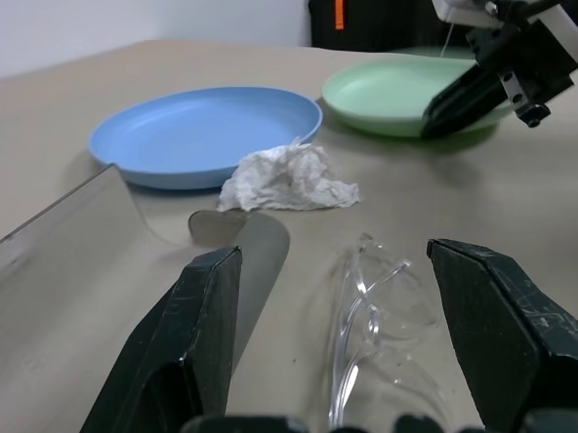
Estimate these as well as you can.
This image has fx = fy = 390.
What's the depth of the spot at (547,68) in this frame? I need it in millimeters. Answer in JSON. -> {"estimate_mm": 216}
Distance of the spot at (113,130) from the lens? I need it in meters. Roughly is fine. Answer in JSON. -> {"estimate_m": 0.35}
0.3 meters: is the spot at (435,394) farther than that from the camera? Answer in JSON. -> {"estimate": false}
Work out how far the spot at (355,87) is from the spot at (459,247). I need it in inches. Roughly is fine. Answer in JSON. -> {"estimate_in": 16}
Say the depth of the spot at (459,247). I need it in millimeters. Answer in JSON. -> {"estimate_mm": 88}
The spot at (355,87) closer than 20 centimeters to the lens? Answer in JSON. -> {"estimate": false}
